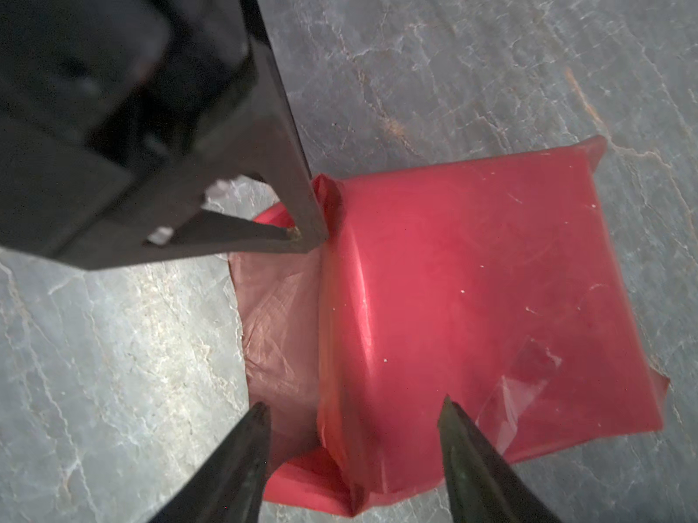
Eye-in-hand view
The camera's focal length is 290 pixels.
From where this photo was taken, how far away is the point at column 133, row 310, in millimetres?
~193 millimetres

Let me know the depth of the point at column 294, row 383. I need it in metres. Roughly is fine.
~0.20 metres

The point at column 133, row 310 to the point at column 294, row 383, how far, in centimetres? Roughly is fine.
~11 centimetres

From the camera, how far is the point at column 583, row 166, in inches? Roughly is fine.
~6 inches

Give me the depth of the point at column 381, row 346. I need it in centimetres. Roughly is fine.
~13 centimetres

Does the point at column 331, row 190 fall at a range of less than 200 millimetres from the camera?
yes

